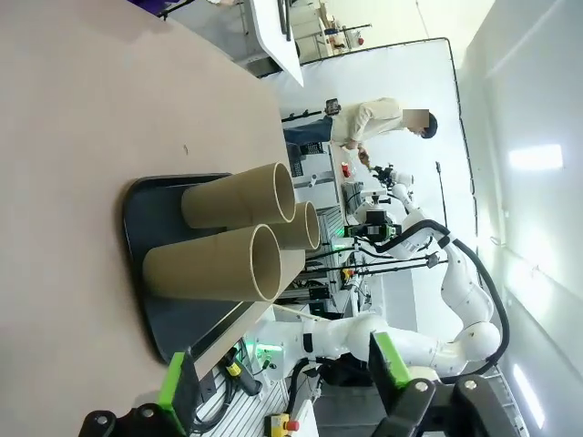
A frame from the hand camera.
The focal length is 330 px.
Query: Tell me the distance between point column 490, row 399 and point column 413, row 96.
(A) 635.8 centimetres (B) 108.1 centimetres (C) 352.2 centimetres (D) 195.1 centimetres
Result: C
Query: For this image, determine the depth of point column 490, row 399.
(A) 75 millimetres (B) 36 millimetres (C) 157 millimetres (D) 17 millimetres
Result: A
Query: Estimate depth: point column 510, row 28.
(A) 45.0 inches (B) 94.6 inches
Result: B
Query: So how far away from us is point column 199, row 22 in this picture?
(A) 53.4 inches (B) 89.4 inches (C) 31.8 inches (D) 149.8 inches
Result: B
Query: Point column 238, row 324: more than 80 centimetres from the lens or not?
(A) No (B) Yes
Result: A
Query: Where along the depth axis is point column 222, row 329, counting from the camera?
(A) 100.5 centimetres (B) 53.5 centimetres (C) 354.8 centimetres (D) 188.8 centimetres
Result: B
